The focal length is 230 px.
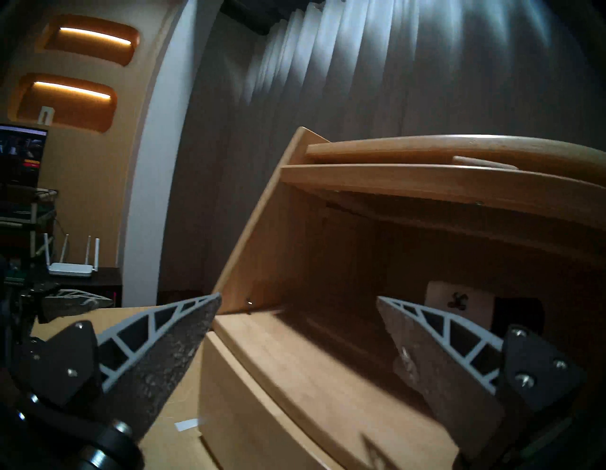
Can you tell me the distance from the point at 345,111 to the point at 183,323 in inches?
55.37

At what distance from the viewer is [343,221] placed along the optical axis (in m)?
0.349

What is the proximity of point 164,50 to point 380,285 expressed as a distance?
5.487ft

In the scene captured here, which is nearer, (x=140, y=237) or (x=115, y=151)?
(x=140, y=237)

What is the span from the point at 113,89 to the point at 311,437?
2302 mm

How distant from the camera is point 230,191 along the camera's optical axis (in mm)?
2089

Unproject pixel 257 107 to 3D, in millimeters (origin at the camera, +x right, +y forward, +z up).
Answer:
(-369, 1958, 1103)

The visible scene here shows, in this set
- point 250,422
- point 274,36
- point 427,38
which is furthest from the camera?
point 274,36

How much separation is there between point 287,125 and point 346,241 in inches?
58.00

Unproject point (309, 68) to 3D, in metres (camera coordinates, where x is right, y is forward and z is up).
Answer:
(0.072, 1.512, 1.153)

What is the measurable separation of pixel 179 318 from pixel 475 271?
43.2 centimetres

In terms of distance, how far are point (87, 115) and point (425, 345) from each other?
2.270 m

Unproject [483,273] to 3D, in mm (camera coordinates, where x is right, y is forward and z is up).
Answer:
(300, 341, -67)

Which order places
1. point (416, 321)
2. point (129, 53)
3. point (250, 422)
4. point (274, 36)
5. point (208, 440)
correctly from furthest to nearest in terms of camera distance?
point (274, 36)
point (129, 53)
point (208, 440)
point (250, 422)
point (416, 321)

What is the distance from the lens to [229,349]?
0.677ft

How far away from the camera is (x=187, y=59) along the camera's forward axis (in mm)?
1192

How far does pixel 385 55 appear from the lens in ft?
3.594

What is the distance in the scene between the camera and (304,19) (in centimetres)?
164.2

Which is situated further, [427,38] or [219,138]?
[219,138]

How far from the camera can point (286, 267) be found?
291mm

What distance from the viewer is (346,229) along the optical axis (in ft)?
1.182

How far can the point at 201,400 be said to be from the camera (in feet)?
0.793

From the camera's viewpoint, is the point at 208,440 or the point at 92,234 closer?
the point at 208,440
